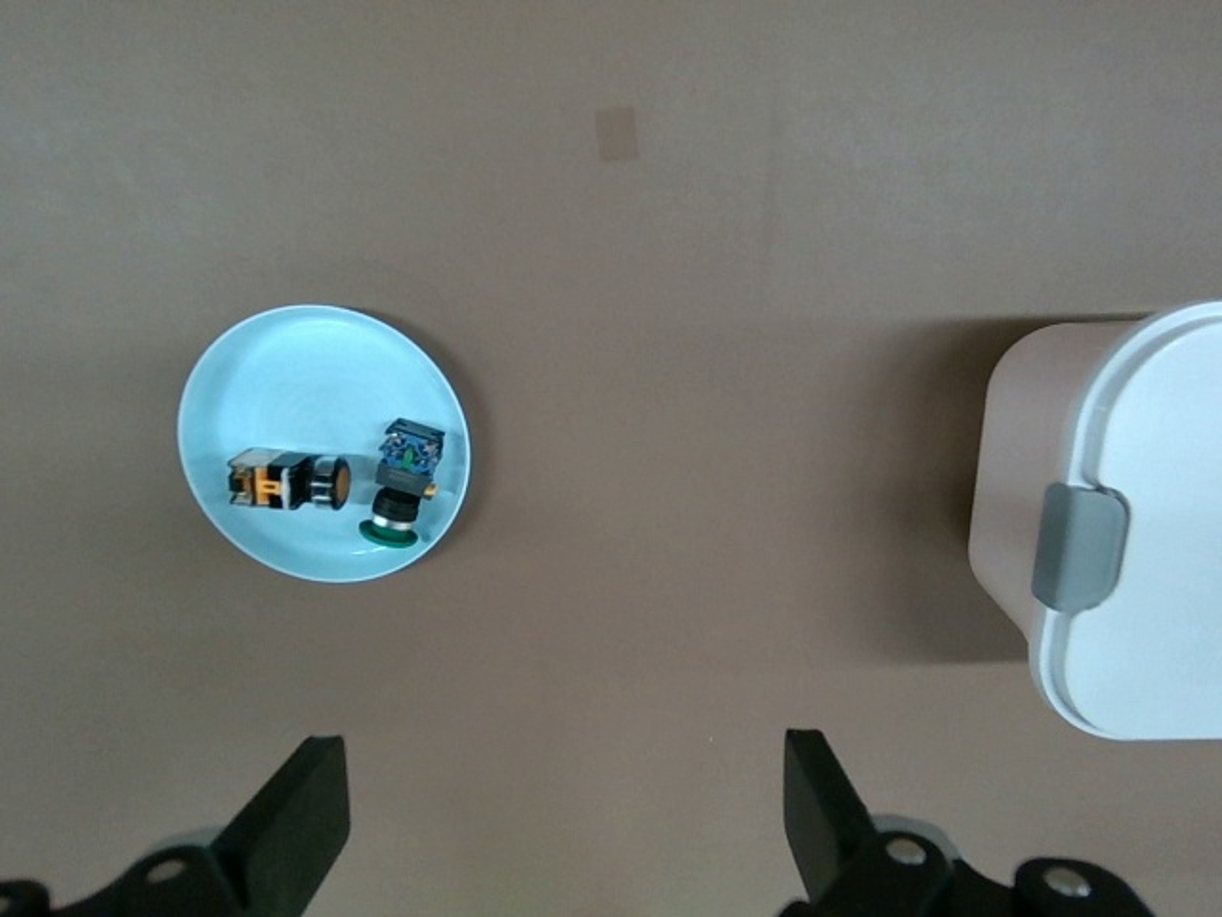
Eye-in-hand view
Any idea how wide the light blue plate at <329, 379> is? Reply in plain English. About 185 mm across.
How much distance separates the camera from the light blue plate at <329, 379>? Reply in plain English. About 478 mm.
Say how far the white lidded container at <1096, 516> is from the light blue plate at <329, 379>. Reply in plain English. ~443 mm
